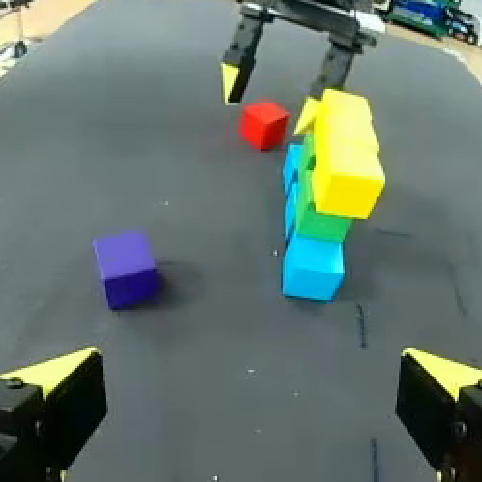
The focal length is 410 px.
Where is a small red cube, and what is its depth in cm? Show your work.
Location: (264, 120)
Opposite edges: (240, 118), (285, 131)
Span in the image = √((285 - 240)² + (131 - 118)²) = 47 px
Real span ≈ 4.1 cm
Distance = focal length × real span / span in the image = 410 × 4.1 / 47 = 35.8 cm
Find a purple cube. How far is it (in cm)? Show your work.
Location: (126, 260)
Opposite edges: (117, 235), (137, 302)
Span in the image = √((137 - 117)² + (302 - 235)²) = 70 px
Real span ≈ 3.9 cm
Distance = focal length × real span / span in the image = 410 × 3.9 / 70 = 22.8 cm
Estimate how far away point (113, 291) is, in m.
0.211
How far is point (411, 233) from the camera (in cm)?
31.5
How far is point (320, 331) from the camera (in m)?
0.236
